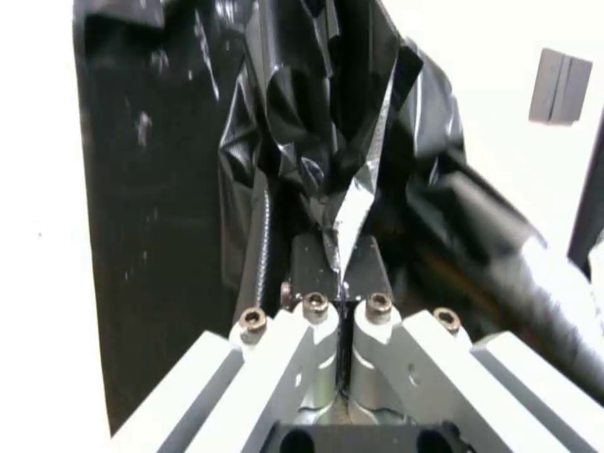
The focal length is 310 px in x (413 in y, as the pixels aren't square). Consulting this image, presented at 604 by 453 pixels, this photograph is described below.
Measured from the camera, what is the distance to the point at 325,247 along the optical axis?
0.106m

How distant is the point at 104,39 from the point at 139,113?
0.116 ft

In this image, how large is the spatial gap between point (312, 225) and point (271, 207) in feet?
0.058

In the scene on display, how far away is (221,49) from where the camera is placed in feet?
0.650

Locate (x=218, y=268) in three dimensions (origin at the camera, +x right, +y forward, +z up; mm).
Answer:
(-71, 264, -27)

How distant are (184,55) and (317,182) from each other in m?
0.133

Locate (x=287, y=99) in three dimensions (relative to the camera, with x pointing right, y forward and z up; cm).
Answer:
(-0.5, 11.9, 3.7)

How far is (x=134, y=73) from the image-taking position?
7.49 inches

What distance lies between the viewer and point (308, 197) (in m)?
0.116

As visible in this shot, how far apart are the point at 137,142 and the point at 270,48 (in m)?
0.127

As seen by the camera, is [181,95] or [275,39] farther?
[181,95]

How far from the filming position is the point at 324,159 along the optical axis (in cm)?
11.8

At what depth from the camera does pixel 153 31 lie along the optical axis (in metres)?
0.185

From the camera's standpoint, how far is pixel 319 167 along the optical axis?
0.382ft

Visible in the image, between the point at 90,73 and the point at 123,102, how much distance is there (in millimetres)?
21

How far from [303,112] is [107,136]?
0.144 meters

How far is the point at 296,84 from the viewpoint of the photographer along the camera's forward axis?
0.393 feet

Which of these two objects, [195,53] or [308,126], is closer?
[308,126]

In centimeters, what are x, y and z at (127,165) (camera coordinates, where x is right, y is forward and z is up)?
(-11.4, 20.0, 3.0)

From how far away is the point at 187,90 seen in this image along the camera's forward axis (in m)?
0.202
